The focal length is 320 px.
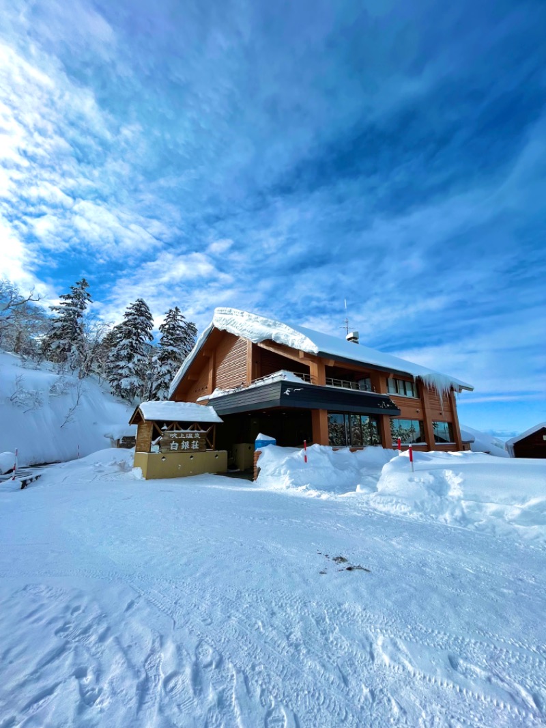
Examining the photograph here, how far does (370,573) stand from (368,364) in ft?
37.3

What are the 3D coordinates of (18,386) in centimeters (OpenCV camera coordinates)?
(-1701, 153, 2155)

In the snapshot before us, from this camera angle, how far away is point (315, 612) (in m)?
2.71

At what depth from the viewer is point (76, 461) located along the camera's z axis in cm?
1789

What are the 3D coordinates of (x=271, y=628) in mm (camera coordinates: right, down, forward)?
(-13, 2035, 2484)

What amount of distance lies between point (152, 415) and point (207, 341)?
6.63m

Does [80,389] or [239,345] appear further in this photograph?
[80,389]

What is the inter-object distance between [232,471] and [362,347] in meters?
9.69

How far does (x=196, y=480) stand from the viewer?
12.2m

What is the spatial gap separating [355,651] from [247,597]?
1086 millimetres

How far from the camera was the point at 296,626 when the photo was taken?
2516mm

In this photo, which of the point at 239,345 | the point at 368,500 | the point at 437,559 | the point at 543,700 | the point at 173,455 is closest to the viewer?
the point at 543,700

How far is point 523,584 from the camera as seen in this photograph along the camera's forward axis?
10.6ft

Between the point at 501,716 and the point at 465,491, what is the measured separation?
473 cm

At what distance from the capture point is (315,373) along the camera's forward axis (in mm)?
12984

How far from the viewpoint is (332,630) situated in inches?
96.8

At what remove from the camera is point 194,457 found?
13.8 m

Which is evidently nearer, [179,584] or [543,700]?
[543,700]

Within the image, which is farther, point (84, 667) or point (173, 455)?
point (173, 455)

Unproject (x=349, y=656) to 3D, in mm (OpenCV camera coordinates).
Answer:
(519, 1978, 2184)

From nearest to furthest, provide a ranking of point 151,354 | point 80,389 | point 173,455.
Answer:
1. point 173,455
2. point 80,389
3. point 151,354

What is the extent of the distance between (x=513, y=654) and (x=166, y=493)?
27.0 ft

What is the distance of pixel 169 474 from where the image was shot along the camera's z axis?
1297 centimetres
